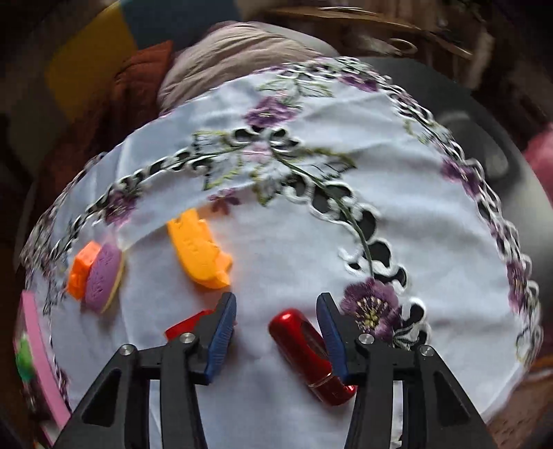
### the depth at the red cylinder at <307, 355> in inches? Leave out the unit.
4.4

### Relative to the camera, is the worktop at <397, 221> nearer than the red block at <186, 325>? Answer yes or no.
No

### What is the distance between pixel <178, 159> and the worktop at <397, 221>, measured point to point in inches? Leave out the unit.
8.9

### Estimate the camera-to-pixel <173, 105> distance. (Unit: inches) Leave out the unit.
13.0

